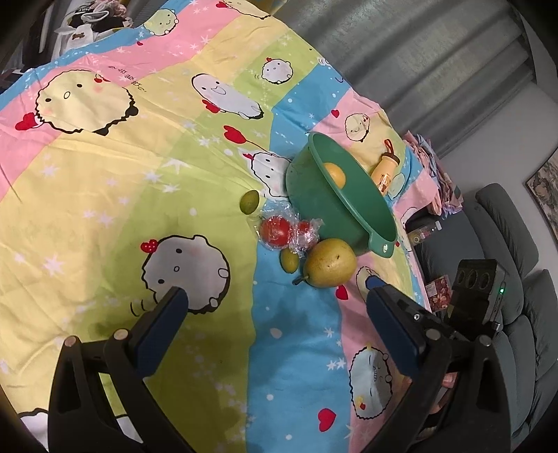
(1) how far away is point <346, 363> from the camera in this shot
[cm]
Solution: The camera is 19.3 centimeters from point <346, 363>.
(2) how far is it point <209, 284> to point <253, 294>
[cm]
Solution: That's roughly 4.2 centimeters.
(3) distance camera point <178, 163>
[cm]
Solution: Roughly 19.6 centimeters from the viewpoint.
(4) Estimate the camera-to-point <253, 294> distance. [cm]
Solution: I'd estimate 18.0 centimeters.
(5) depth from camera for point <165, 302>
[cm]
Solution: 8.7 centimeters from the camera.
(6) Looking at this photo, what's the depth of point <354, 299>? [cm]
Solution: Close to 26.9 centimeters.
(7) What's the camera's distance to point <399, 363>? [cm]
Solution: About 6.3 centimeters.
